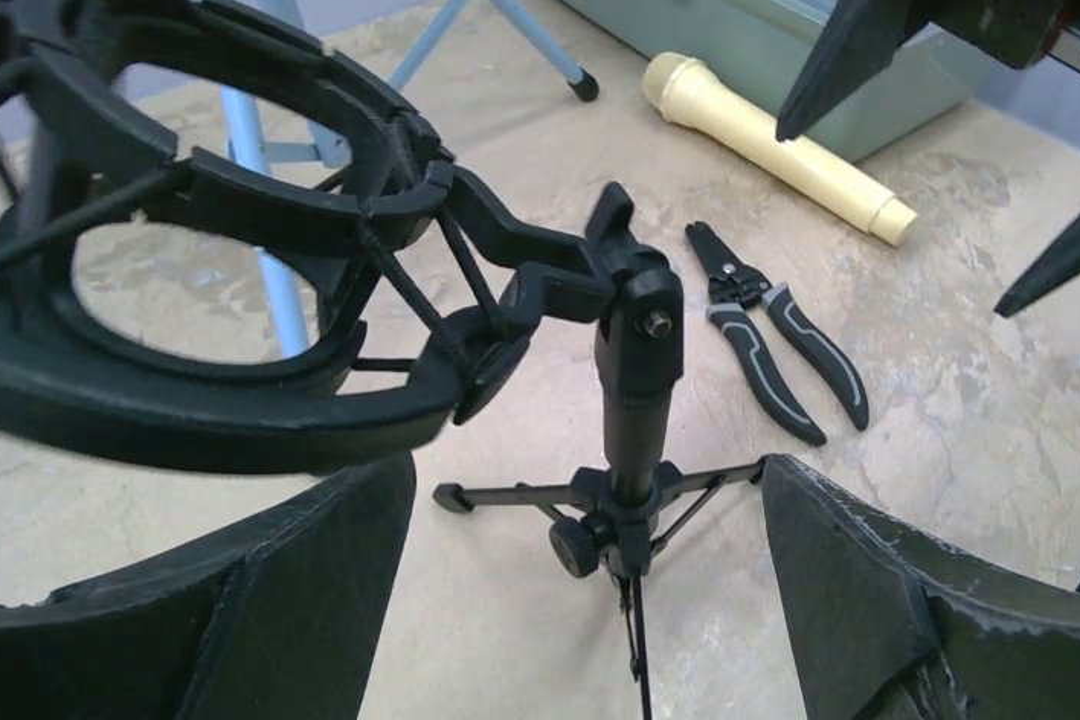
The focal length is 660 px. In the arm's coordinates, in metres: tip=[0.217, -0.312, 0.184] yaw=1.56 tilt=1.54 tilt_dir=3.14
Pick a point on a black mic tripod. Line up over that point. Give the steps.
Black mic tripod: pixel (618, 495)
Going straight down, the gripper lands at: (598, 675)
Gap right in the image ≈ 0.007 m
Gap up in the image ≈ 0.030 m
Image right, in the arm's axes = (cos(yaw), sin(yaw)) = (cos(1.56), sin(1.56)) = (0.011, 1.000)
Image up, in the arm's axes = (-sin(yaw), cos(yaw)) = (-1.000, 0.011)
Move = gap right × image right + gap up × image up = 0.007 × (0.011, 1.000) + 0.030 × (-1.000, 0.011) = (-0.030, 0.007) m
New position = tip + move = (0.217, -0.312) + (-0.030, 0.007) = (0.187, -0.305) m
Distance to move = √((-0.030)² + 0.007²) = 0.031 m
Lined up to begin with (within 0.02 m)? 0.031 ≥ 0.02, so no
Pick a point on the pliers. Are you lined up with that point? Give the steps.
Pliers: pixel (739, 286)
Going straight down, the gripper lands at: (598, 675)
Gap right in the image ≈ 0.082 m
Gap up in the image ≈ 0.221 m
Image right, in the arm's axes = (cos(yaw), sin(yaw)) = (cos(1.56), sin(1.56)) = (0.011, 1.000)
Image up, in the arm's axes = (-sin(yaw), cos(yaw)) = (-1.000, 0.011)
Move = gap right × image right + gap up × image up = 0.082 × (0.011, 1.000) + 0.221 × (-1.000, 0.011) = (-0.220, 0.084) m
New position = tip + move = (0.217, -0.312) + (-0.220, 0.084) = (-0.003, -0.228) m
Distance to move = √((-0.220)² + 0.084²) = 0.235 m
Lined up (within 0.02 m)? 0.235 ≥ 0.02, so no
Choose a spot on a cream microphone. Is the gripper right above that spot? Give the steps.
Cream microphone: pixel (685, 90)
Going straight down, the gripper lands at: (598, 675)
Gap right in the image ≈ 0.055 m
Gap up in the image ≈ 0.393 m
Image right, in the arm's axes = (cos(yaw), sin(yaw)) = (cos(1.56), sin(1.56)) = (0.011, 1.000)
Image up, in the arm's axes = (-sin(yaw), cos(yaw)) = (-1.000, 0.011)
Move = gap right × image right + gap up × image up = 0.055 × (0.011, 1.000) + 0.393 × (-1.000, 0.011) = (-0.392, 0.059) m
New position = tip + move = (0.217, -0.312) + (-0.392, 0.059) = (-0.175, -0.253) m
Distance to move = √((-0.392)² + 0.059²) = 0.396 m
Lined up (within 0.02 m)? 0.396 ≥ 0.02, so no
